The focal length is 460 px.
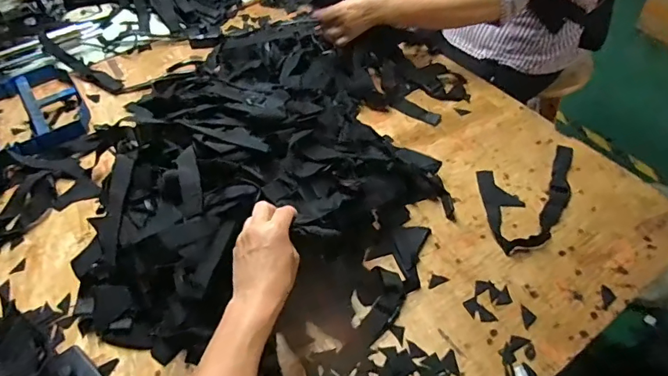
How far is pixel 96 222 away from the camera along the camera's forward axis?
609mm

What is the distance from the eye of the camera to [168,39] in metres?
1.046

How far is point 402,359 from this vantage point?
1.798 ft

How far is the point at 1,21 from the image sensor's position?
115.5 centimetres

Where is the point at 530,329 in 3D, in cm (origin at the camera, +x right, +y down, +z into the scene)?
(24.6, 17.7, 57.1)

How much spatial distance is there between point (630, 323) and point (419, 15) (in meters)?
1.014

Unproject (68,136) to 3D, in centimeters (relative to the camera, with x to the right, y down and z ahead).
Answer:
(-48.5, -9.4, 83.4)

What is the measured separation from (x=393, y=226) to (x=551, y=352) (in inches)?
10.10

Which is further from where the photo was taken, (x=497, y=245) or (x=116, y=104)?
(x=116, y=104)

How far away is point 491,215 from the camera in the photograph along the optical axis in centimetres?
68.2

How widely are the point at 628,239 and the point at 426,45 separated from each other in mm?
542

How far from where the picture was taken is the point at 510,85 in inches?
44.50

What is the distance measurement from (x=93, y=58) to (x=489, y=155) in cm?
86.4

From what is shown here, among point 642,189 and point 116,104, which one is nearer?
point 642,189

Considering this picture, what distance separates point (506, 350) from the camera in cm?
55.5

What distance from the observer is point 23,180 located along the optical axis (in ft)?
2.504

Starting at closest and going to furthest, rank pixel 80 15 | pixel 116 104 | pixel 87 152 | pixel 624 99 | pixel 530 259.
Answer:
pixel 530 259, pixel 87 152, pixel 116 104, pixel 80 15, pixel 624 99

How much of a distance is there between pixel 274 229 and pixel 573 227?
46.3 cm

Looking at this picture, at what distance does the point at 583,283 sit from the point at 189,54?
0.868 metres

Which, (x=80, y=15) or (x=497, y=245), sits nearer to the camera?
(x=497, y=245)

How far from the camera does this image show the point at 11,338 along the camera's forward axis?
51.3 cm

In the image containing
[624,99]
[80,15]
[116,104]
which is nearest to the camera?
[116,104]

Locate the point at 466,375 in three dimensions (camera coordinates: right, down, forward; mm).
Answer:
(155, 220, 535)
